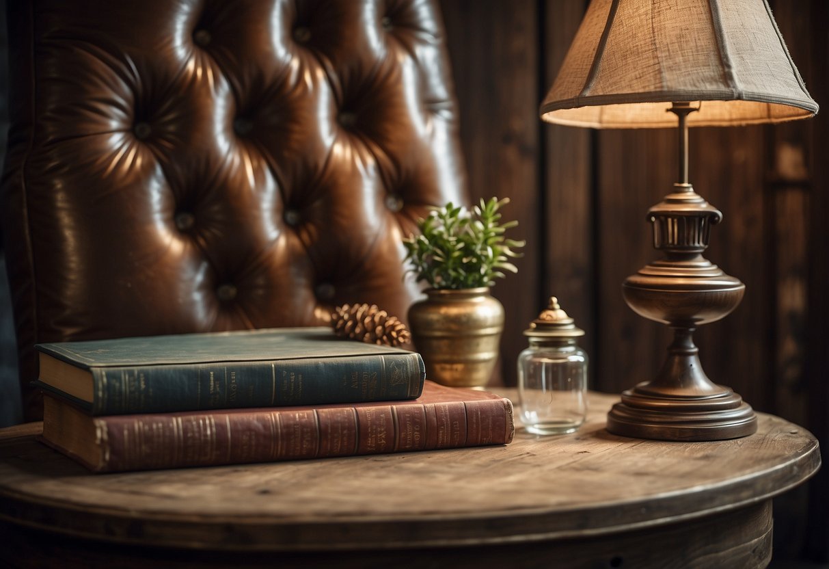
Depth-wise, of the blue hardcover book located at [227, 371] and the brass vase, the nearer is the blue hardcover book.
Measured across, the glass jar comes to 5.2 centimetres.
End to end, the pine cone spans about 6.4 centimetres.
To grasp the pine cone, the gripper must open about 2.9 centimetres.
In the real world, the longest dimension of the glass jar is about 10.3 centimetres.
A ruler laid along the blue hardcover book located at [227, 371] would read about 25.7 centimetres.
